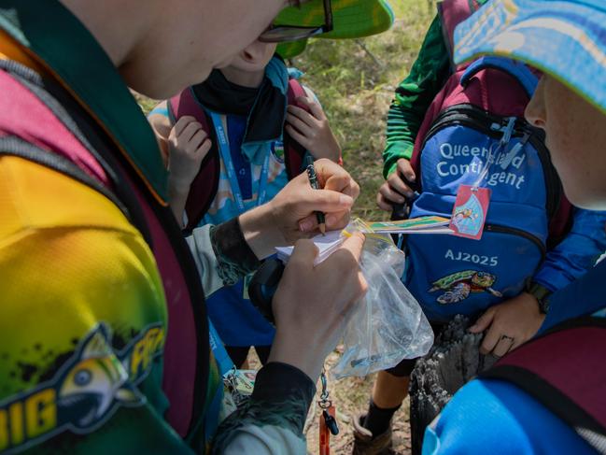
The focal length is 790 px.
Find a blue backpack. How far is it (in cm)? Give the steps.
Position in the image: (509, 177)
Edge pixels: (472, 315), (496, 59)
Size in the image = √((496 - 472)² + (315 - 59)²) = 257 px
Actual size ≈ 37.4 cm
Distance = focal length · actual size / size in the image = 790 · 37.4 / 257 = 115.0 cm
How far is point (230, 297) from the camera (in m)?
1.264
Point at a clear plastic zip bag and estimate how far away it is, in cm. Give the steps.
Position in the image: (381, 313)
Edge pixels: (379, 369), (385, 234)
Size in the image = √((385 - 379)² + (369 - 234)²) = 135 px
Actual size ≈ 17.4 cm
Distance = focal length · actual size / size in the image = 790 · 17.4 / 135 = 101.8 cm
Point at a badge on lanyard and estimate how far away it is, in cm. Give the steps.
Position in the image: (478, 195)
Edge pixels: (459, 236), (514, 117)
Size in the image = √((514 - 459)² + (236 - 117)²) = 131 px
Actual size ≈ 18.7 cm
Distance = focal length · actual size / size in the image = 790 · 18.7 / 131 = 112.8 cm
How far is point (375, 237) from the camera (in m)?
1.024
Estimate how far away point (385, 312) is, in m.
1.017
